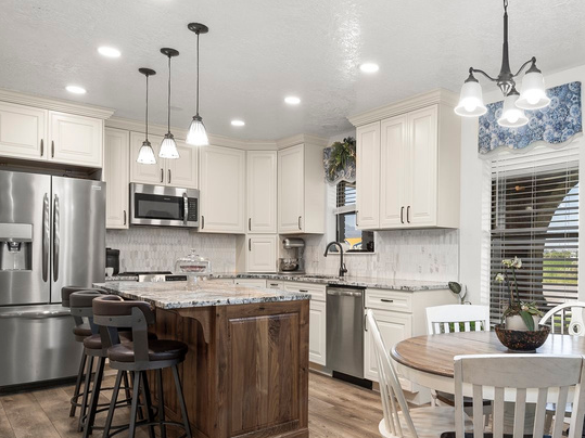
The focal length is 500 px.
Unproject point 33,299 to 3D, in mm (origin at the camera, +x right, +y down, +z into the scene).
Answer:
(-2150, 723, 4818)

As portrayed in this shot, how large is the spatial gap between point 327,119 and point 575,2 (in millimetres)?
2962

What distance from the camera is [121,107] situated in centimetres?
530

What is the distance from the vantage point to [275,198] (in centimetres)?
638

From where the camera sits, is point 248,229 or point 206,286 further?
point 248,229

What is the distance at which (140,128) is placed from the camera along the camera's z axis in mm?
5785

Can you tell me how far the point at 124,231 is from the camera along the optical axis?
5.99 metres

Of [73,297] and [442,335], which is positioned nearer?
[442,335]

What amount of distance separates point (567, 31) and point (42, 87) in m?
4.12

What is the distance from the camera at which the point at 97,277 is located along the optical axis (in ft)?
16.6

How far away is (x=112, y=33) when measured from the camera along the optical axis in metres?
3.52

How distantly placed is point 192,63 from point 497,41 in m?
2.17

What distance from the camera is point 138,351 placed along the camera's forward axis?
9.42 ft

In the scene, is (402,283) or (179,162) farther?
(179,162)

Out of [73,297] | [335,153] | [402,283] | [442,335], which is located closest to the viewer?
[442,335]

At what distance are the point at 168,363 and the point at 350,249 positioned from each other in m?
3.04

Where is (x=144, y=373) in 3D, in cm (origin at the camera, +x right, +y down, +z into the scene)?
(-98, 109, 370)

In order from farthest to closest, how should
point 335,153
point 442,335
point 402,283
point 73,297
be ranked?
point 335,153, point 402,283, point 73,297, point 442,335

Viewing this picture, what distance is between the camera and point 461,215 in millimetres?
4199

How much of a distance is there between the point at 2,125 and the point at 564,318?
479cm

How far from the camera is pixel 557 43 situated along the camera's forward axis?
303 cm

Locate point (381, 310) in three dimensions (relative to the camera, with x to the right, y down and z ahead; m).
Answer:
(0.79, 0.81, 4.26)

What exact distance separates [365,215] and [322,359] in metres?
1.50
